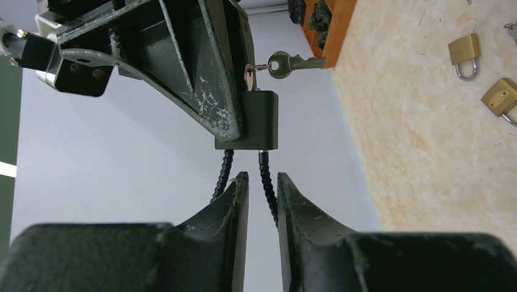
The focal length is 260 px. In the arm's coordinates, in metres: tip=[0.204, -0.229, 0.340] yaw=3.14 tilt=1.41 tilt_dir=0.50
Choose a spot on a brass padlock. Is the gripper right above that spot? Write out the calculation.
Brass padlock: pixel (464, 48)
Spot straight below the gripper: right of the image
Error right in the image ≈ -0.136 m
Error up in the image ≈ -0.160 m
Image right, in the arm's axes = (cos(yaw), sin(yaw)) = (cos(3.14), sin(3.14)) = (-1.000, 0.002)
Image up, in the arm's axes = (-sin(yaw), cos(yaw)) = (-0.002, -1.000)
Move = error right · image right + error up · image up = -0.136 · (-1.000, 0.002) + (-0.160) · (-0.002, -1.000) = (0.136, 0.160) m
Target = tip + move = (0.204, -0.229) + (0.136, 0.160) = (0.340, -0.069) m
Length of the move = √(0.136² + 0.160²) = 0.210 m
Lined up (within 0.02 m)? 0.210 ≥ 0.02, so no
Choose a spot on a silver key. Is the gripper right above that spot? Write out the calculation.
Silver key: pixel (284, 71)
Spot straight below the gripper: right of the image
Error right in the image ≈ -0.052 m
Error up in the image ≈ 0.024 m
Image right, in the arm's axes = (cos(yaw), sin(yaw)) = (cos(3.14), sin(3.14)) = (-1.000, 0.002)
Image up, in the arm's axes = (-sin(yaw), cos(yaw)) = (-0.002, -1.000)
Move = error right · image right + error up · image up = -0.052 · (-1.000, 0.002) + 0.024 · (-0.002, -1.000) = (0.052, -0.024) m
Target = tip + move = (0.204, -0.229) + (0.052, -0.024) = (0.256, -0.253) m
Length of the move = √(0.052² + (-0.024)²) = 0.057 m
Lined up (within 0.02 m)? 0.057 ≥ 0.02, so no
